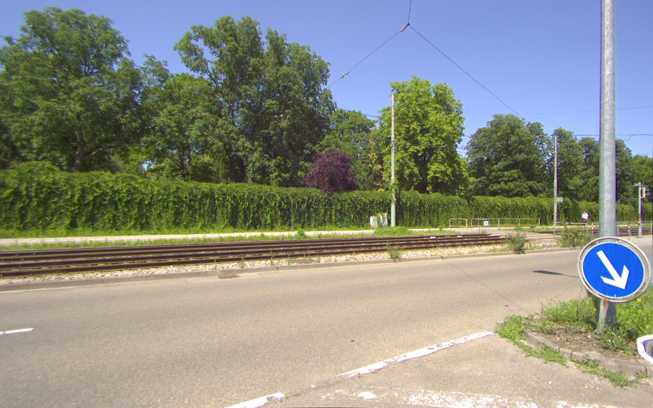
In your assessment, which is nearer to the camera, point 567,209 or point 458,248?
point 458,248

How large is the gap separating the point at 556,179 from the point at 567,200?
2.86 meters

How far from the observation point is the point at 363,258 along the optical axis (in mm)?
9960

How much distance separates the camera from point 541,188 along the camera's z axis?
43.5 meters

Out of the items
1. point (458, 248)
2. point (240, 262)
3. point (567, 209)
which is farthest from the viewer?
point (567, 209)

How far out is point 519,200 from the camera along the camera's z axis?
37412mm

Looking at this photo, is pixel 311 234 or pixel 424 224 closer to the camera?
pixel 311 234

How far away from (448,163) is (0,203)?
3272 centimetres

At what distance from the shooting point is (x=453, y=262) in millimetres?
9976

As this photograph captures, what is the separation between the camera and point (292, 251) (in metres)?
12.7

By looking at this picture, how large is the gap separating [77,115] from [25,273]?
21583 millimetres

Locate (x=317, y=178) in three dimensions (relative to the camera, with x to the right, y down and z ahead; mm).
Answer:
(-853, -2026, 25143)

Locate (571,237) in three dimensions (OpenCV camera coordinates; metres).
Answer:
(11.18, 1.36, 15.46)

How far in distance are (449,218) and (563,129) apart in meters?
22.2

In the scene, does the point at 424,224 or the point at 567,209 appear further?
the point at 567,209

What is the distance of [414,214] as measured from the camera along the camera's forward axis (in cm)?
2902

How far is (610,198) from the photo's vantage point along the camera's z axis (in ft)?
185

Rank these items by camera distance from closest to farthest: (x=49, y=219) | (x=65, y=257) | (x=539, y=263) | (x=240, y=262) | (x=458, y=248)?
(x=240, y=262), (x=539, y=263), (x=65, y=257), (x=458, y=248), (x=49, y=219)

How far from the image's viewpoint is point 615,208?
51.2m

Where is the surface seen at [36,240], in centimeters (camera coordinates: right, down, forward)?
(-1178, 130, 1347)

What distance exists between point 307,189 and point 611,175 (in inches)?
2421

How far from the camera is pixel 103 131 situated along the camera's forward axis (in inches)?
898

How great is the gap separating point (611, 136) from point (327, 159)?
57727 mm
